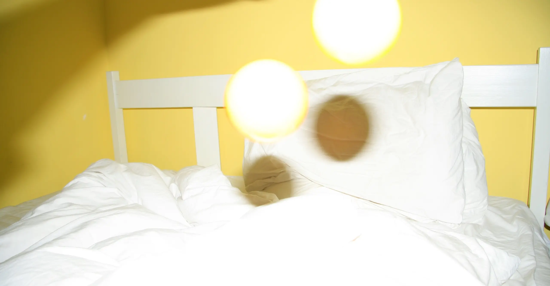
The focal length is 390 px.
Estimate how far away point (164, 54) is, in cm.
144.1
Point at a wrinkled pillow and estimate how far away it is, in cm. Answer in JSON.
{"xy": [376, 141], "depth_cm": 85.0}
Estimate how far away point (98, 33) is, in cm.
150.9
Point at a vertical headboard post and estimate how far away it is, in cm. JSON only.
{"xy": [116, 119], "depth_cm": 146.9}
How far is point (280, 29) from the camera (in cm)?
124.3
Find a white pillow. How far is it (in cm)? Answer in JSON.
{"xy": [469, 177], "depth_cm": 87.3}
